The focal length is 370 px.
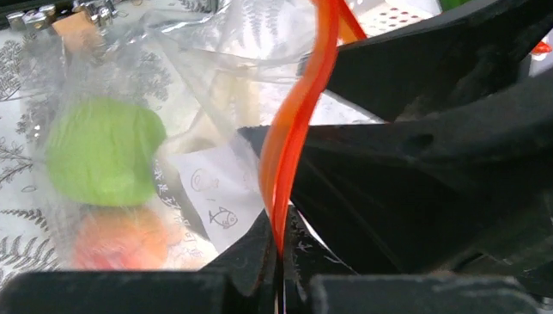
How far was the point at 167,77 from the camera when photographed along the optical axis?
1.064 feet

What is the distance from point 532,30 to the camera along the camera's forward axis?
0.122 metres

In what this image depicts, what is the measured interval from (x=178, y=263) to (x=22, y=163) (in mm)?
142

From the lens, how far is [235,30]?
1.171 ft

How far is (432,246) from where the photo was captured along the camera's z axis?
0.102 meters

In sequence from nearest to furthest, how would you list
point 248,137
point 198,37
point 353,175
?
point 353,175
point 248,137
point 198,37

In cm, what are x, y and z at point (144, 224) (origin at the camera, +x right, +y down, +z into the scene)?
(-10.9, 5.6, 30.5)

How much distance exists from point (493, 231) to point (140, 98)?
11.40 inches

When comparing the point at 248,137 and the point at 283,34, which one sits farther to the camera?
the point at 283,34

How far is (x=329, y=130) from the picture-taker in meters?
0.113

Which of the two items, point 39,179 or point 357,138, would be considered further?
point 39,179

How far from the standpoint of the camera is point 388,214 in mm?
113

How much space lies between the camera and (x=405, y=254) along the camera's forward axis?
0.111 metres

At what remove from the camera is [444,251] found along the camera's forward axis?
0.097 meters

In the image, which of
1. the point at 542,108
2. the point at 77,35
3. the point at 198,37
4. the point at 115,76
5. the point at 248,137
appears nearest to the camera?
the point at 542,108

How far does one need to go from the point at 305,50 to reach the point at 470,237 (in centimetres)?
33.4

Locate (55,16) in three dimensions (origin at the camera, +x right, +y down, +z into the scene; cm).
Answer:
(-15.6, -9.9, 26.4)

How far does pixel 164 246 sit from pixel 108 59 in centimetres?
16.0

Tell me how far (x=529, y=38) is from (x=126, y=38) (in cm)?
28.6

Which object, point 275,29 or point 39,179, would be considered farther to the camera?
point 275,29

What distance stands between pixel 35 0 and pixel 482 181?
28.4 cm

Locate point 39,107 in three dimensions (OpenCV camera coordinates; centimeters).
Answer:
(-17.6, -3.7, 27.8)

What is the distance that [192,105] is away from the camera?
33.3 cm
